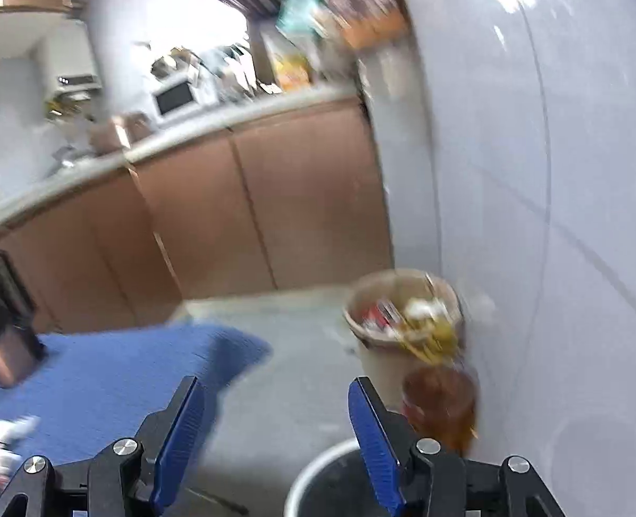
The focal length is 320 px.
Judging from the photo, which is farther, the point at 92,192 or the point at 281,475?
the point at 92,192

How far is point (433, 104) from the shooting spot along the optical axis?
2.121 ft

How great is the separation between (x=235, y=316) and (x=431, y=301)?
85.1 cm

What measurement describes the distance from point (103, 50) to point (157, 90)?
0.530 metres

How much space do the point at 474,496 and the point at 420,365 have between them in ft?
1.969

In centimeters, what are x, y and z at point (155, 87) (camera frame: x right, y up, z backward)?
(-83.8, 97.1, -143.3)

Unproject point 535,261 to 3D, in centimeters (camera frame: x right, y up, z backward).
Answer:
(23.8, 0.5, -29.7)

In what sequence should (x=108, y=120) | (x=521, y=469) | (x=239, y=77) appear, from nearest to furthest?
(x=521, y=469) < (x=239, y=77) < (x=108, y=120)

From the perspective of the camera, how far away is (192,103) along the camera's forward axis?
1.451m

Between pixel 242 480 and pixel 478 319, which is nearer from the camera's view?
pixel 478 319

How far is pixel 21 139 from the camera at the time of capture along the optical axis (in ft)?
3.223

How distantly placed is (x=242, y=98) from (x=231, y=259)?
80.3cm

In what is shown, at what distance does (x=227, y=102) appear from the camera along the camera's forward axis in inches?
55.99

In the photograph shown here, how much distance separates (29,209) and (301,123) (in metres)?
0.864

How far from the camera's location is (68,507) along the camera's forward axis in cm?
4.6

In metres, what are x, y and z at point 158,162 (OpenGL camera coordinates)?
(-0.581, 0.376, -1.079)

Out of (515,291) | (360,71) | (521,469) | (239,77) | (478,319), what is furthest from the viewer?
(239,77)

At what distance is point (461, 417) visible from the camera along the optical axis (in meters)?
0.519

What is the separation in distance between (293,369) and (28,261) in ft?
2.887

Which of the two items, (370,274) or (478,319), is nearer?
(478,319)

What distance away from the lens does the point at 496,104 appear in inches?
12.53

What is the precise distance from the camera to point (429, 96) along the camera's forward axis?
657 millimetres

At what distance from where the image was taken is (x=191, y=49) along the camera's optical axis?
138.0 cm
